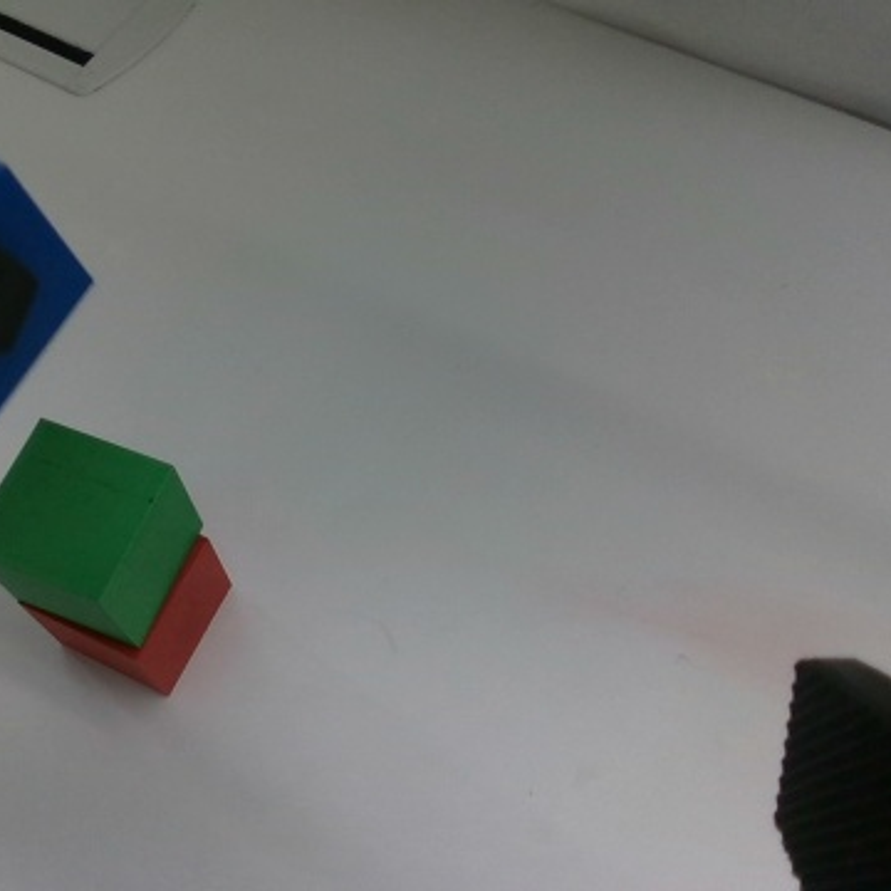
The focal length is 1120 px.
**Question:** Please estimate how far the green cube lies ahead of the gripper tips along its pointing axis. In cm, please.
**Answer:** 20.9 cm

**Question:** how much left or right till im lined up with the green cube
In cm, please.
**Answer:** 8.4 cm to the left

